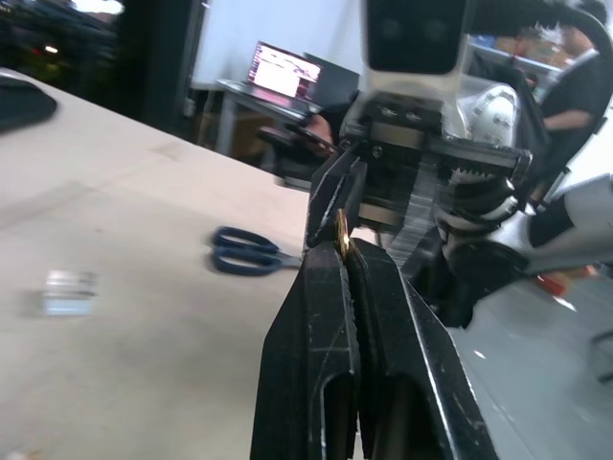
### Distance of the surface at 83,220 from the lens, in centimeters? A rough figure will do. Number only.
37

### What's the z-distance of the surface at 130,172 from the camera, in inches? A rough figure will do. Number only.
19

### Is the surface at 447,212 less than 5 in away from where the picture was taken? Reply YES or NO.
NO

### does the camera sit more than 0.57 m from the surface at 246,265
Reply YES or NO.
NO

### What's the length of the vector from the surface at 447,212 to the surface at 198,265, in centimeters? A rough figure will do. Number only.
24

